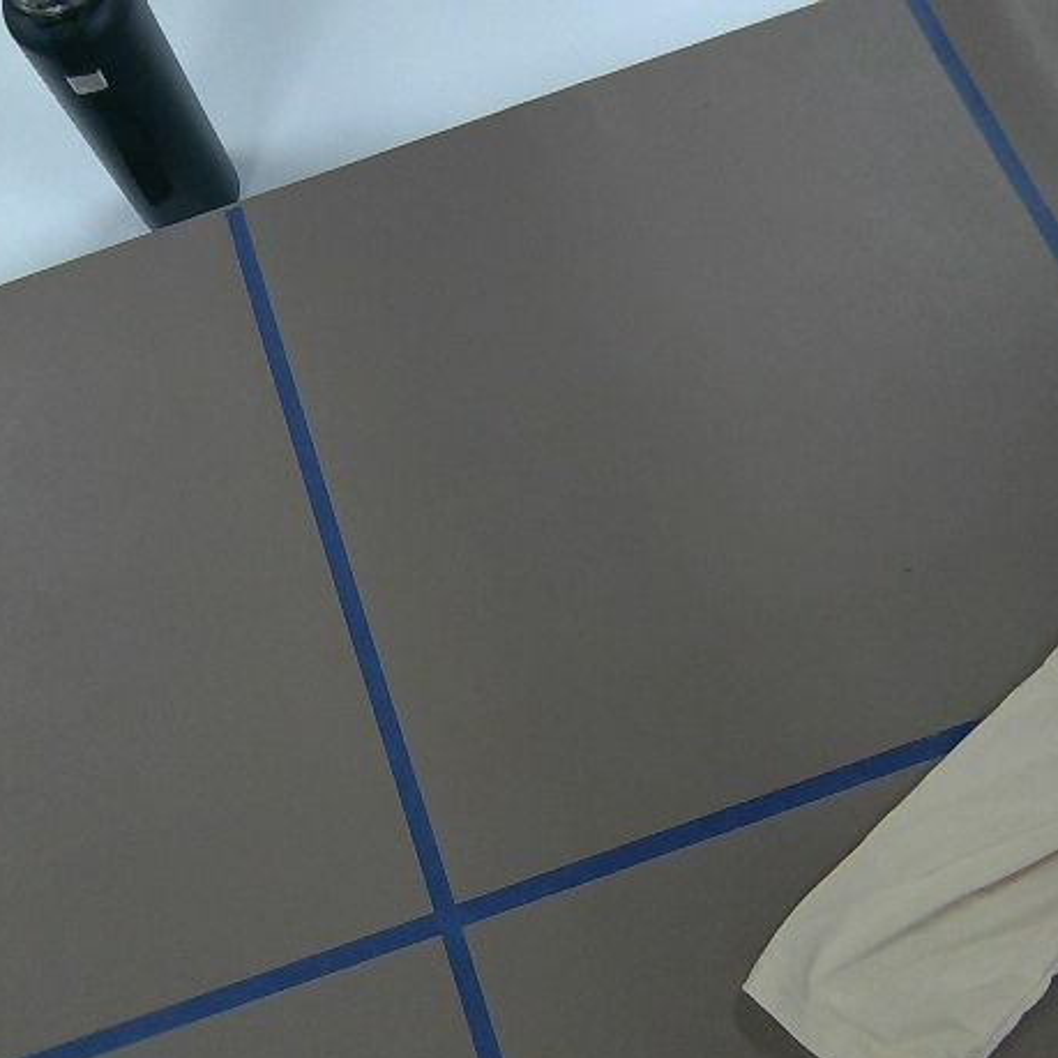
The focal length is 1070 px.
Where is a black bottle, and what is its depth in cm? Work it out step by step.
Location: (102, 56)
Edges: (80, 128), (176, 60)
Span in the image = sqrt((176 - 80)^2 + (128 - 60)^2) = 118 px
True span ≈ 6.6 cm
Depth = focal length * true span / span in the image = 1070 * 6.6 / 118 = 59.8 cm
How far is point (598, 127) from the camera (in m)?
0.592
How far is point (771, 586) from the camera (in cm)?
51.2
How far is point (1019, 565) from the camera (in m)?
0.505
